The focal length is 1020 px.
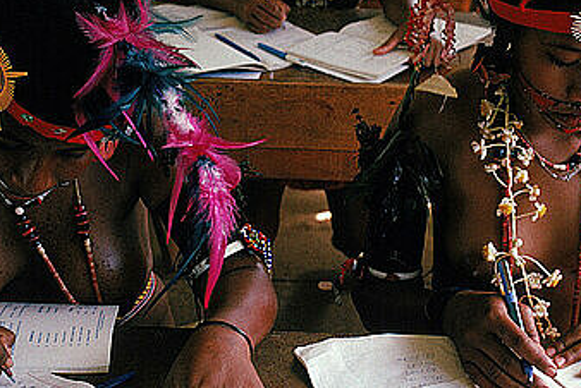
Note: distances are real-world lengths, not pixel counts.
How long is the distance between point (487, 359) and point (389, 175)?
34 cm

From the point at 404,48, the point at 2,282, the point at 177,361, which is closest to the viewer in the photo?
the point at 177,361

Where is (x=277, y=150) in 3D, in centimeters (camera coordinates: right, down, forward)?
(-3, -11, 249)

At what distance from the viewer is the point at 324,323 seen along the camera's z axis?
8.91ft

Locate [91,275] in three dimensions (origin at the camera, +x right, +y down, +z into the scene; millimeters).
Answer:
(-289, 119, 1488)

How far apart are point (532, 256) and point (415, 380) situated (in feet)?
1.10

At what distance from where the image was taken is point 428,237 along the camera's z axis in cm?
321

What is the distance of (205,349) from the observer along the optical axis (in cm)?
120

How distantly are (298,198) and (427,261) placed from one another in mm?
594

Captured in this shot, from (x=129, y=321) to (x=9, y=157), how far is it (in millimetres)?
376

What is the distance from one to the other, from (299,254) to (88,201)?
5.42 ft

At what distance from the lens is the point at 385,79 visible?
2.33 meters

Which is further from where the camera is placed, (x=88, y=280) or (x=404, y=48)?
(x=404, y=48)

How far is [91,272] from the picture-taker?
1.48 metres

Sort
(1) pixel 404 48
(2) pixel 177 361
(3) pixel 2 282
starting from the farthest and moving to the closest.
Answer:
(1) pixel 404 48 > (3) pixel 2 282 > (2) pixel 177 361

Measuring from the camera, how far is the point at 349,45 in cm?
250

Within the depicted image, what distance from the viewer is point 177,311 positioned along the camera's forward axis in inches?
109

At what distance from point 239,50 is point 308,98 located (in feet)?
0.78

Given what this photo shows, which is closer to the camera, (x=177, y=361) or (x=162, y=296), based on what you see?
(x=177, y=361)

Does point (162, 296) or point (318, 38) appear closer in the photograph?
point (162, 296)

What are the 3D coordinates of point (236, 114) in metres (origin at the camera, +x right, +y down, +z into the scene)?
(-0.13, -0.19, 2.39)

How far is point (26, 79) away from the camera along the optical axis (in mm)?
1141

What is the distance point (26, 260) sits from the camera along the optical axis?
147 centimetres
